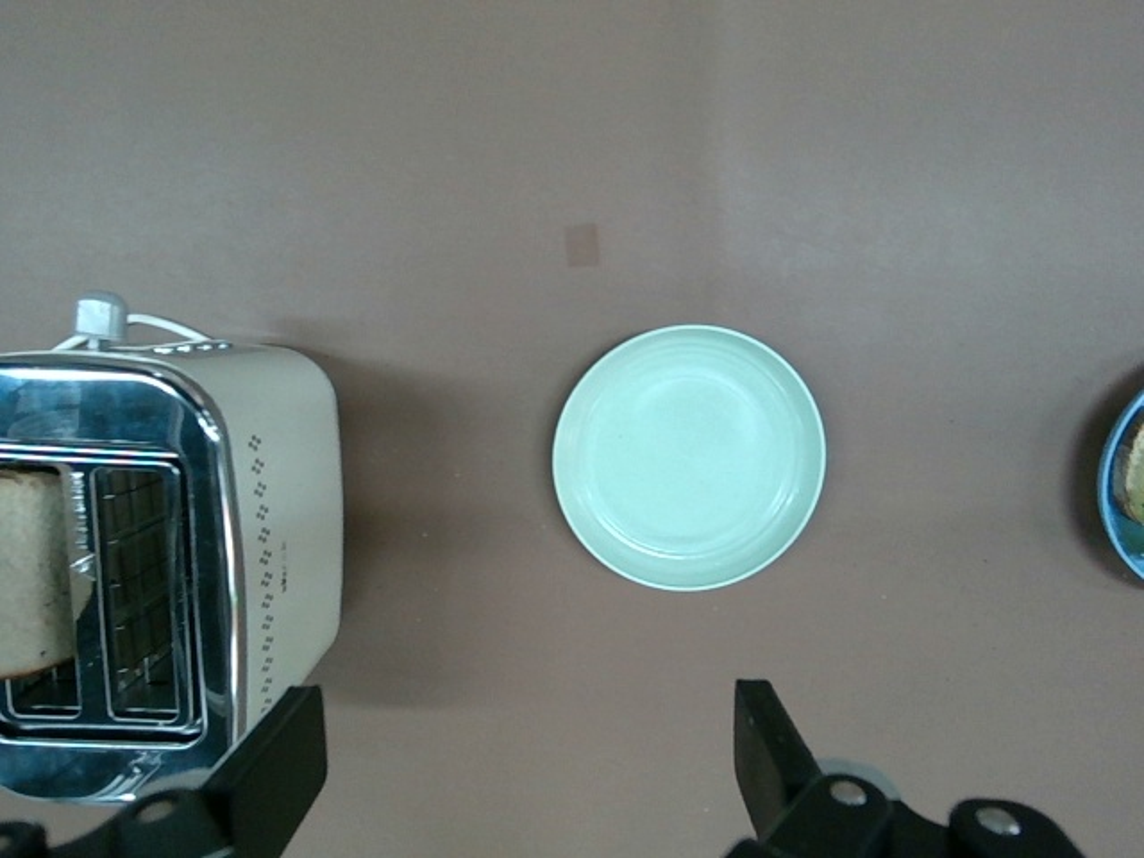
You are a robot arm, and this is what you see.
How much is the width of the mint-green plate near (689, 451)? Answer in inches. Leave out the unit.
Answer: 7.9
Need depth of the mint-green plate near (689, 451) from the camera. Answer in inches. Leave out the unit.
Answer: 20.5
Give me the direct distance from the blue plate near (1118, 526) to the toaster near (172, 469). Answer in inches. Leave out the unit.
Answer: 25.3
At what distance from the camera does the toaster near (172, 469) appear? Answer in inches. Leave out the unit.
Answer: 13.5
